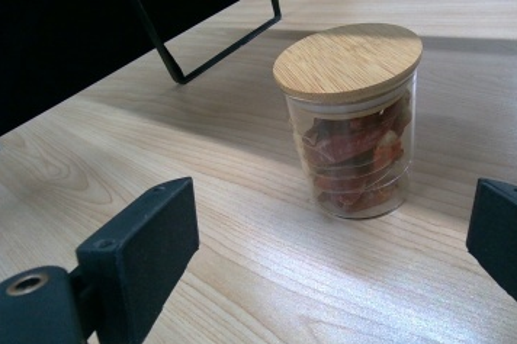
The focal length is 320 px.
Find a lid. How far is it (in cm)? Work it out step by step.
Pixel: (353, 61)
Opposite edges: (275, 74), (420, 53)
Span in pixels = sqrt((420 - 275)^2 + (74 - 53)^2) = 147 px
True span ≈ 5.6 cm
Distance = focal length * true span / span in pixels = 320 * 5.6 / 147 = 12.2 cm
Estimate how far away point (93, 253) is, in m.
0.06
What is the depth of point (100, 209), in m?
0.22
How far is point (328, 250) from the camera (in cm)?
16.0
